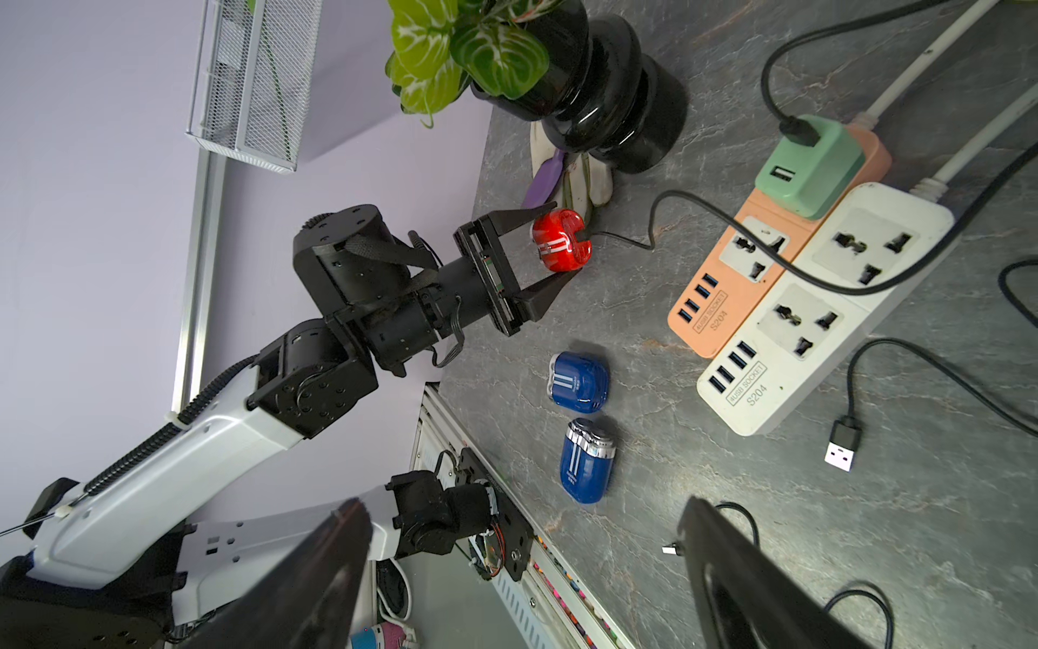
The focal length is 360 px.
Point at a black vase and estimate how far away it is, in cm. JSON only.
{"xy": [607, 95], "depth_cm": 29.2}
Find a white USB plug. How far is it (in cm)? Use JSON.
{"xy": [842, 449], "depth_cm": 22.3}
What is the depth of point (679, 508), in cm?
30.6
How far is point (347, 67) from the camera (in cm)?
57.1
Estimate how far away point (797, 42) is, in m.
0.269
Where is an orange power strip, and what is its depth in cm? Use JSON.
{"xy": [730, 270], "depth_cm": 26.2}
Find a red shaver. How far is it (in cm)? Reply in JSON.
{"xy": [561, 245], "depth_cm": 33.5}
